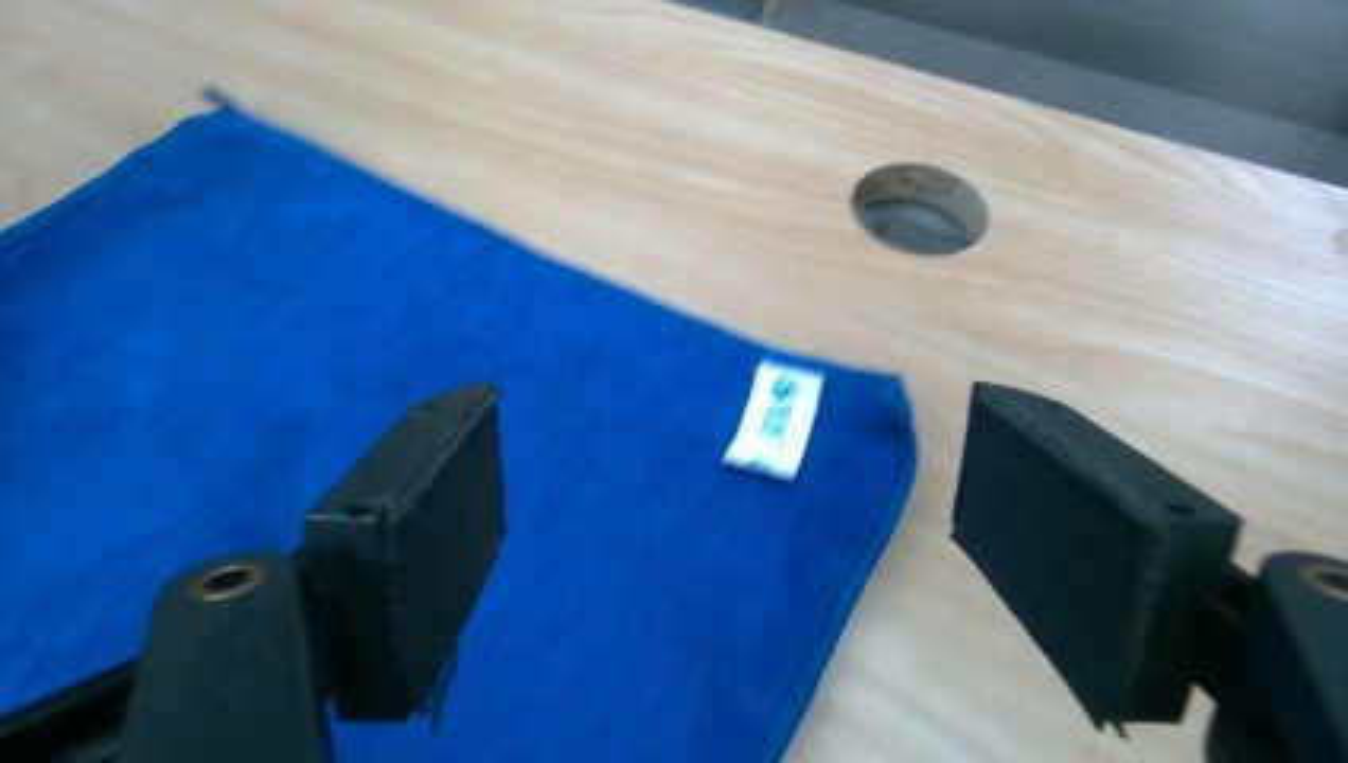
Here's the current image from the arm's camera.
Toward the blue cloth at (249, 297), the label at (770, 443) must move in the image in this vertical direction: up.
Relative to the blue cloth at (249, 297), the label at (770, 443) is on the right in the image.
